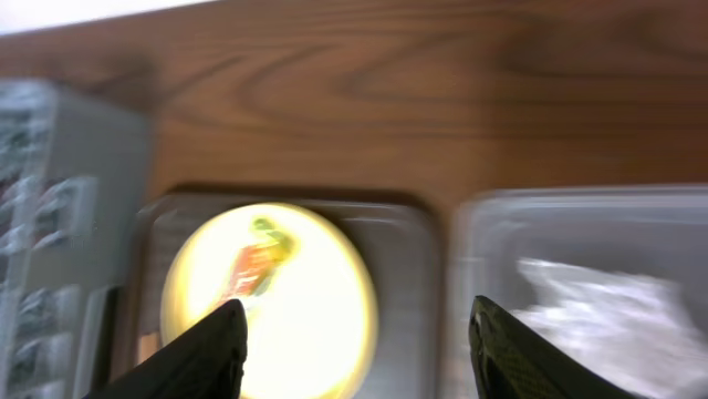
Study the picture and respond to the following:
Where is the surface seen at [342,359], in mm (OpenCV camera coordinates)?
(-7, 132, 292)

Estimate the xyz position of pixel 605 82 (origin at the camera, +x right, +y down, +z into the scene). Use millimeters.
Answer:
(193, -87, 269)

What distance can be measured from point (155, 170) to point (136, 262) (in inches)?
3.74

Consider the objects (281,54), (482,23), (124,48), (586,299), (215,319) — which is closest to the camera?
(215,319)

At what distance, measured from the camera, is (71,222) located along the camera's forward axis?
1.006 ft

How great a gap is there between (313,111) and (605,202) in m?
0.245

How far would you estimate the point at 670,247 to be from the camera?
0.776 ft

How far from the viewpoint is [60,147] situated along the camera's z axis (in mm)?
293

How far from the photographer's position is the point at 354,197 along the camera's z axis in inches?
12.28

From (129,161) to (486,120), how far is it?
0.335 meters

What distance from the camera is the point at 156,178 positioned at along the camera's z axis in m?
0.369

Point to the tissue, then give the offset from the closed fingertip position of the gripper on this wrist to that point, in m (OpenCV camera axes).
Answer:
(603, 299), offset (0.158, 0.029, 0.128)

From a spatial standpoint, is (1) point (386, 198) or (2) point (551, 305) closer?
(2) point (551, 305)

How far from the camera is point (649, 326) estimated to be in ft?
0.701

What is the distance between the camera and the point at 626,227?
0.248m

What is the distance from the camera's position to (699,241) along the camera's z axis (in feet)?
0.765

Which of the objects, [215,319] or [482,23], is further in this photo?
[482,23]

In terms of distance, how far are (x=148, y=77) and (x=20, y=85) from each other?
0.114 metres
